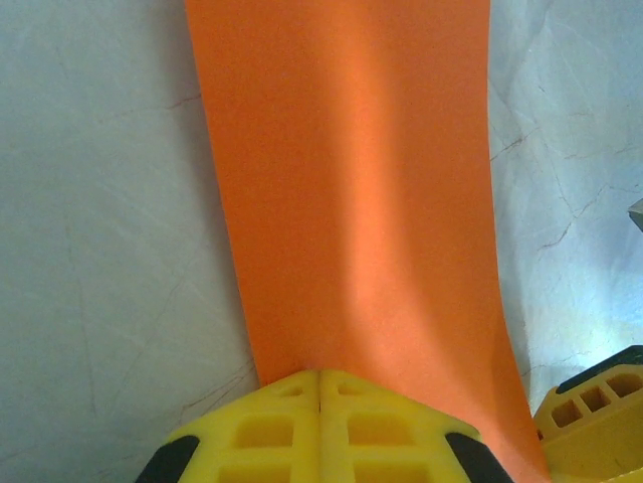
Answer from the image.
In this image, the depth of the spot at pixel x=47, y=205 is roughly 0.060 meters.
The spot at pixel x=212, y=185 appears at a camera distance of 0.075 meters.
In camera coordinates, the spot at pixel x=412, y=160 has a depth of 0.107 meters.
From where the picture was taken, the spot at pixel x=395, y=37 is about 0.098 meters away.
